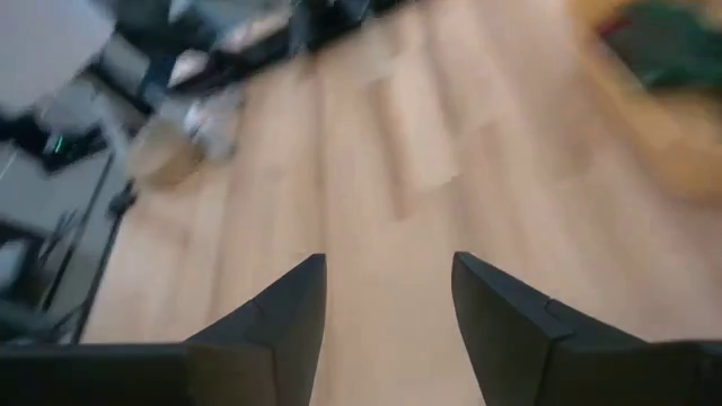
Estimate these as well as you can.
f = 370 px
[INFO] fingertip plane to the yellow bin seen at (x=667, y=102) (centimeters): 19.1
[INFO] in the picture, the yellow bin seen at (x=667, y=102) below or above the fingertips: above
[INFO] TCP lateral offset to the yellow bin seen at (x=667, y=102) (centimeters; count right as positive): 22.5
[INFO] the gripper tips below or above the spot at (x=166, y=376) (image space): above
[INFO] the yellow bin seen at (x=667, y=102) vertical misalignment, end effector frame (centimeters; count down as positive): -3.2
